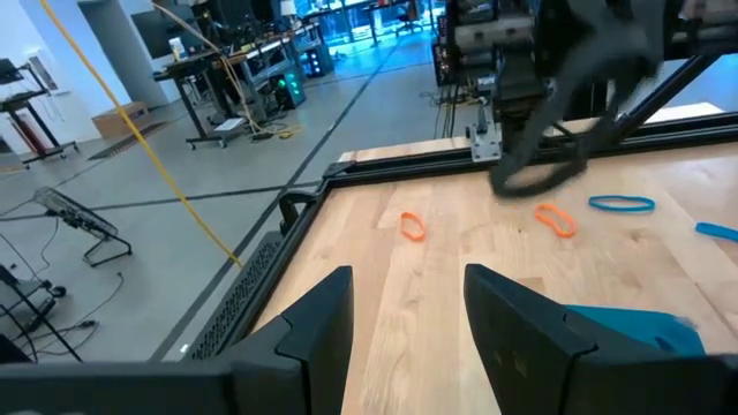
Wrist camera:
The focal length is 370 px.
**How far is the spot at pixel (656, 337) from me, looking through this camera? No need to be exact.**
Close to 0.27 meters.

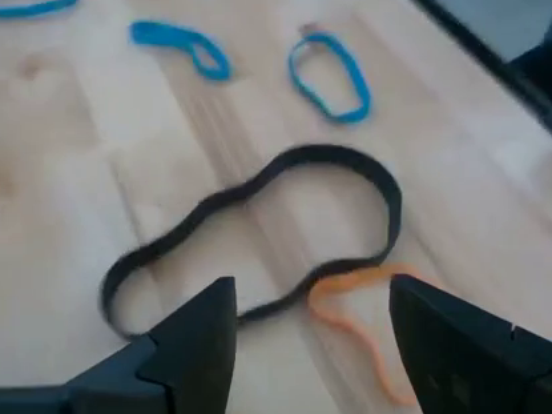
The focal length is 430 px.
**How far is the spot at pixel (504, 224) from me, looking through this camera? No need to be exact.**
Close to 0.21 meters.

